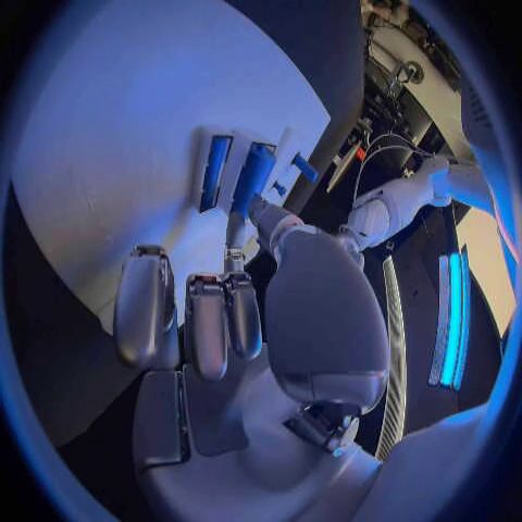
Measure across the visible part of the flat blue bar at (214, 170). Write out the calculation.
Real size: about 5.6 cm
Edge pixels: (204, 211), (223, 135)
Size in the image = sqrt((223 - 204)^2 + (211 - 135)^2) = 78 px
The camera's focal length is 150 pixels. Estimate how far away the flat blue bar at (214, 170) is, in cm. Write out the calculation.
Depth = focal length * real size / size in the image = 150 * 5.6 / 78 = 10.8 cm
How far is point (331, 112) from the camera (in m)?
0.211
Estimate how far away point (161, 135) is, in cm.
6.2
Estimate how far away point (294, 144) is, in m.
0.189
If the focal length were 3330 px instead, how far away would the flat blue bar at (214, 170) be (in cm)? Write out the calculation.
Depth = focal length * real size / size in the image = 3330 * 5.6 / 78 = 239.1 cm
